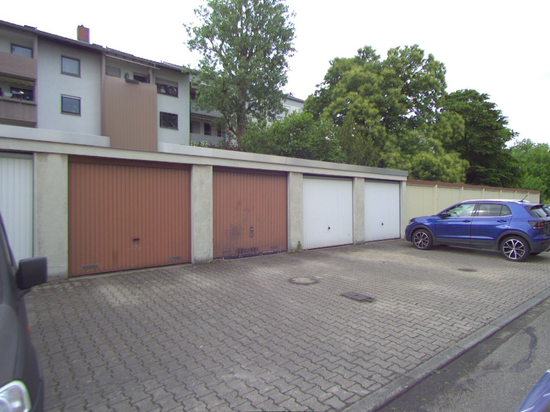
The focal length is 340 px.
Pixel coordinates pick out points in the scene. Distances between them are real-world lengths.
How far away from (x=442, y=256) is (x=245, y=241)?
5.48 meters

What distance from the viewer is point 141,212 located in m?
7.41

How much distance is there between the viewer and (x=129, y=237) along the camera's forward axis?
7.26m

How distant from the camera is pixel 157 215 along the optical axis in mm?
7611

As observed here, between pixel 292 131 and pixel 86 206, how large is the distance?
12.0 m

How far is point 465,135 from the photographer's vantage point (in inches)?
1216

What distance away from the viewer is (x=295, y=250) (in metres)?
9.97

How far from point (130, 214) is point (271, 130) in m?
12.5

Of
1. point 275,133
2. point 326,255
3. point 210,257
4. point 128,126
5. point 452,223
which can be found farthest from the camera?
point 128,126

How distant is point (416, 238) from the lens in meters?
11.0

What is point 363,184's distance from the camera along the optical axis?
1197cm

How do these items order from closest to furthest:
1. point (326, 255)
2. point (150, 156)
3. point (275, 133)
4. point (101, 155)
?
point (101, 155), point (150, 156), point (326, 255), point (275, 133)

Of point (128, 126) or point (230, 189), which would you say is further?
point (128, 126)

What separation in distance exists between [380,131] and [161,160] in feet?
58.6

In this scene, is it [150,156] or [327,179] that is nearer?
[150,156]

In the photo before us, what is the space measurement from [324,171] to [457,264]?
4494mm

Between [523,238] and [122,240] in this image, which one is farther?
[523,238]

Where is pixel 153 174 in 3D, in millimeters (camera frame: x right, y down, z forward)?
(-2662, -665, 7560)

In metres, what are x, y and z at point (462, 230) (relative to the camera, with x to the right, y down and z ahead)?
(5.48, 0.68, 9.83)

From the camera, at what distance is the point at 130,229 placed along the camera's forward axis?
7261mm

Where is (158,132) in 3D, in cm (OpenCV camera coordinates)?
(-960, -585, 2836)

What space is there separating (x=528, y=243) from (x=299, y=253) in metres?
5.89

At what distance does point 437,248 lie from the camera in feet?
35.3
